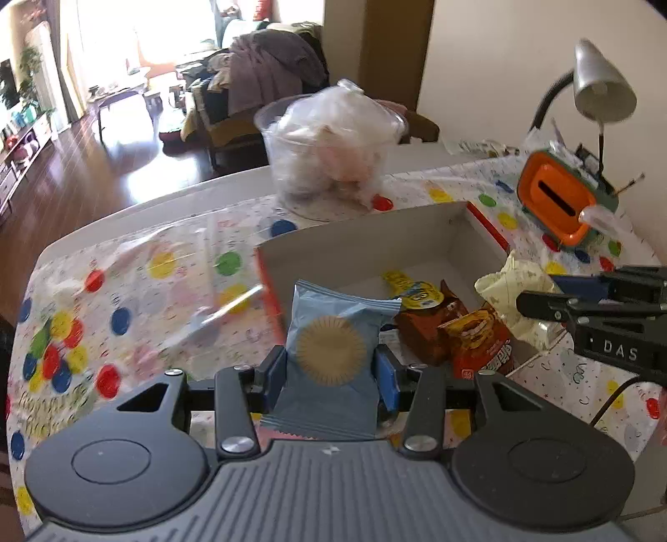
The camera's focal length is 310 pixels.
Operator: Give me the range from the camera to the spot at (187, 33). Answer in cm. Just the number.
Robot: 289.9
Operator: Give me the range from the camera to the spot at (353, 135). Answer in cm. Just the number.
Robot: 38.3
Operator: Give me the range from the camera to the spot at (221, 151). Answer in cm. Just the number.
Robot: 184.4
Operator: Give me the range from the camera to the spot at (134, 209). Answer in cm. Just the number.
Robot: 50.7
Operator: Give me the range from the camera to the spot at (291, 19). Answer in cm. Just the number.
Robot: 185.6
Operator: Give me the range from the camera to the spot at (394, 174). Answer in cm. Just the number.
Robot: 59.5
